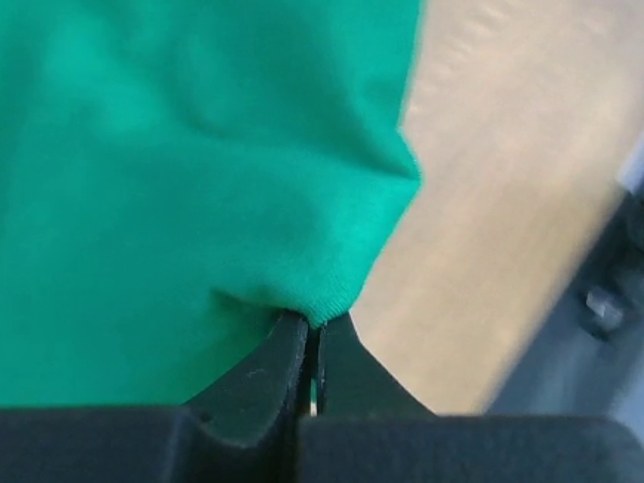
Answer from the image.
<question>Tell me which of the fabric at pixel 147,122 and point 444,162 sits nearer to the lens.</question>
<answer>fabric at pixel 147,122</answer>
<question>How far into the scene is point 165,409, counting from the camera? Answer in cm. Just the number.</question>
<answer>3.6</answer>
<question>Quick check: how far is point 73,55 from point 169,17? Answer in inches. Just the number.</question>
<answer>1.6</answer>
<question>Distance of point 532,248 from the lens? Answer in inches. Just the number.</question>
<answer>16.2</answer>
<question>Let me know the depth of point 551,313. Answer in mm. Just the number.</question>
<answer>424</answer>
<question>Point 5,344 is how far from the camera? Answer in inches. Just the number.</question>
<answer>8.1</answer>
